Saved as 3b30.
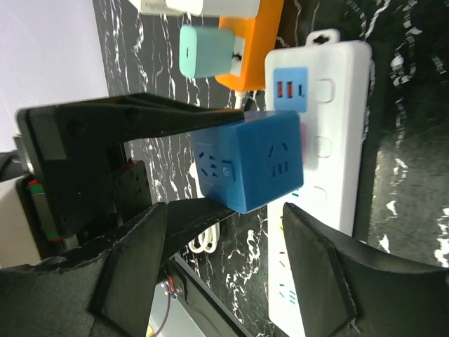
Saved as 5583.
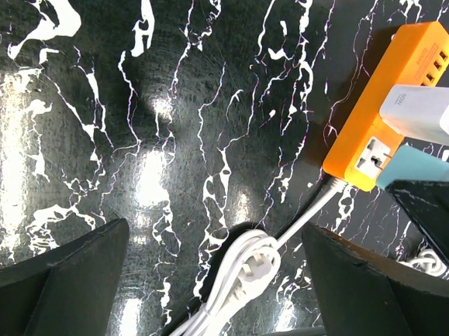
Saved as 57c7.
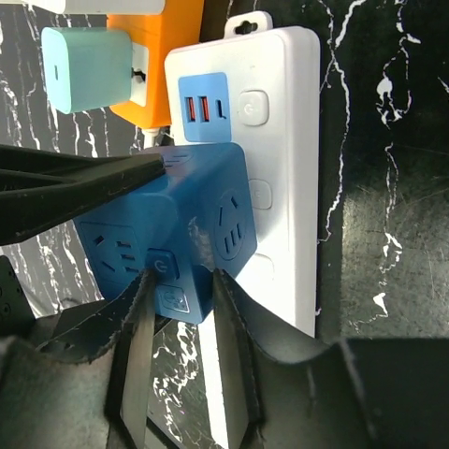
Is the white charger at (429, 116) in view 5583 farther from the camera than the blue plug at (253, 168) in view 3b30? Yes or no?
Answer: Yes
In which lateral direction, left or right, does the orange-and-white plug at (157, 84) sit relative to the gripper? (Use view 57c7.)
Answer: Left
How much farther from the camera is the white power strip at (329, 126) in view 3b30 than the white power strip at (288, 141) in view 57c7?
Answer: 4.0 cm
